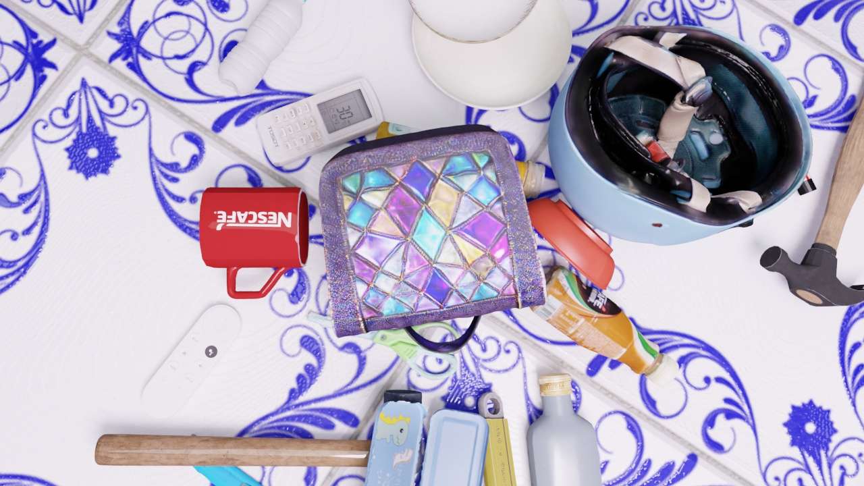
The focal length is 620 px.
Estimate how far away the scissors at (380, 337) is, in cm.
67.1
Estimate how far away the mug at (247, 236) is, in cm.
64.6
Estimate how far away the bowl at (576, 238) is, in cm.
63.8
